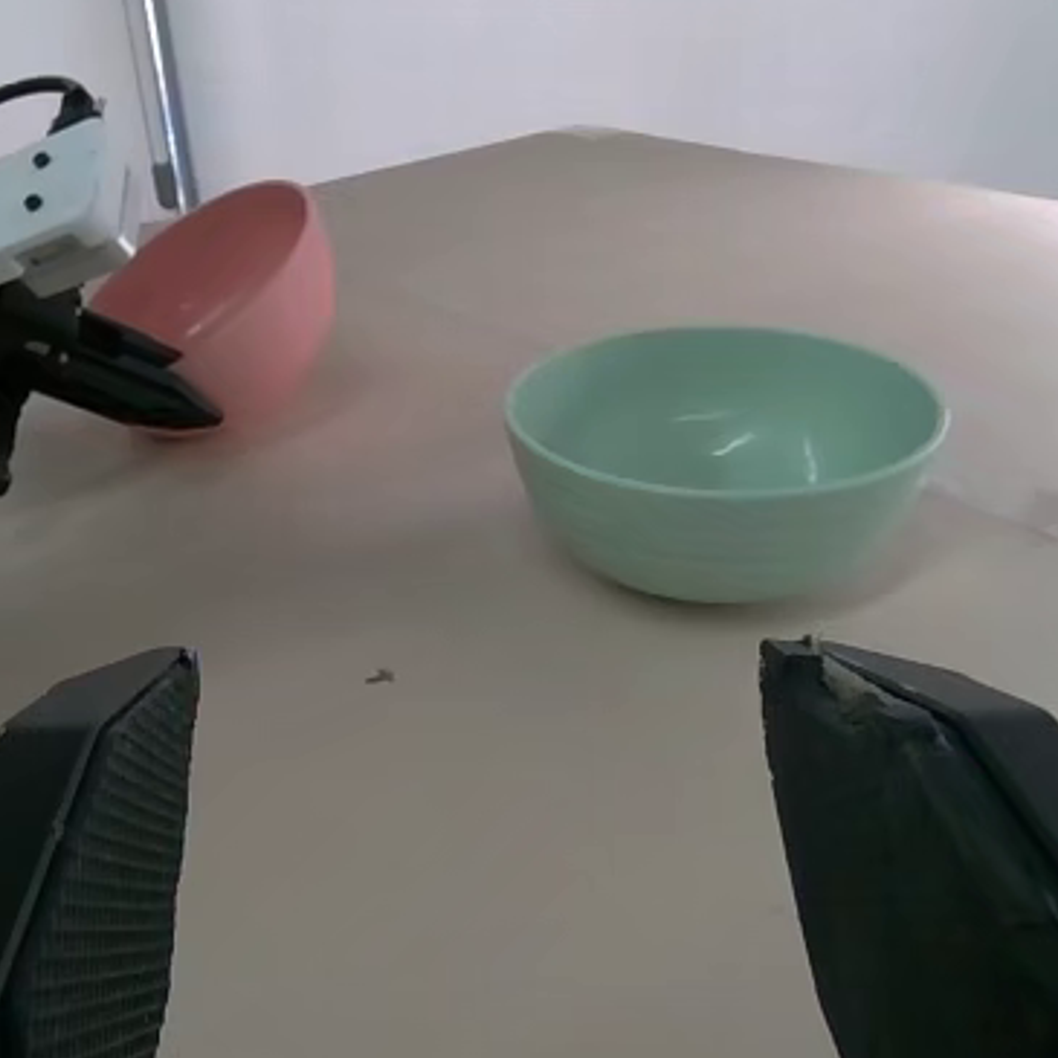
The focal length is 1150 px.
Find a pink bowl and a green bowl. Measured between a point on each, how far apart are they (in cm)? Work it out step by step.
Pink bowl: pixel (256, 352), depth ≈ 45.2 cm
Green bowl: pixel (700, 462), depth ≈ 40.2 cm
Gap across the image ≈ 16.7 cm
Depth gap = 45.2 - 40.2 = 5.0 cm
Total distance = √(gap across the image² + depth gap²) = √(16.7² + 5.0²) = 17.4 cm
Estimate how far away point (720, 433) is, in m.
0.407
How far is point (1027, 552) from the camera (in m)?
0.357
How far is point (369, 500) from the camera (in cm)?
42.2
